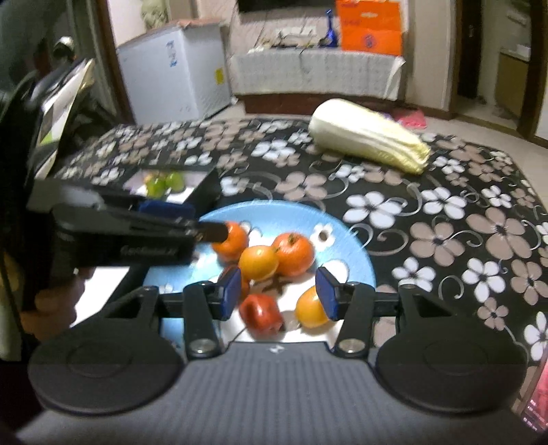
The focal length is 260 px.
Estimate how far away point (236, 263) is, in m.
0.252
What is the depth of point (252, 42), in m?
1.869
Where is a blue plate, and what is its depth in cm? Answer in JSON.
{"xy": [339, 251], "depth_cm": 23.3}
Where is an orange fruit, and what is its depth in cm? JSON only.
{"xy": [257, 263], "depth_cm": 20.0}
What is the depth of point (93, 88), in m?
1.068
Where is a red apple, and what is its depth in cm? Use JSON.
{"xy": [259, 313], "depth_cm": 17.7}
